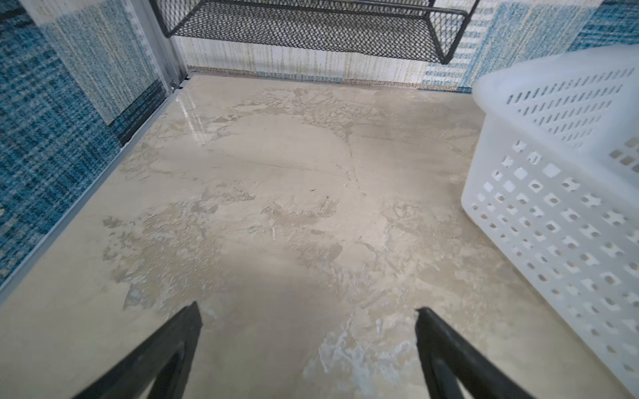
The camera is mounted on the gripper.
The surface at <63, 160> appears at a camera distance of 25.7 centimeters.
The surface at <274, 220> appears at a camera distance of 20.7 centimeters.
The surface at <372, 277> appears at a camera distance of 17.7 centimeters.
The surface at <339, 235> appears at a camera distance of 19.9 centimeters.
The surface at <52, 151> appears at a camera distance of 24.5 centimeters.
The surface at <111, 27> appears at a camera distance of 30.2 centimeters.
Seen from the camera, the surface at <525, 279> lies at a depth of 18.1 centimeters.
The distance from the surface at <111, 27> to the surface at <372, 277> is 43.5 centimeters.
